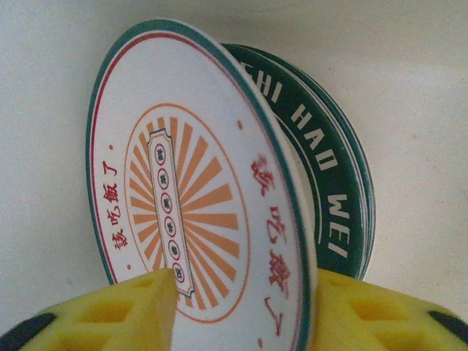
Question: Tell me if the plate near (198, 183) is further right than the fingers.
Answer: no

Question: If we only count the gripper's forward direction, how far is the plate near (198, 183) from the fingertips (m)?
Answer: 0.039 meters

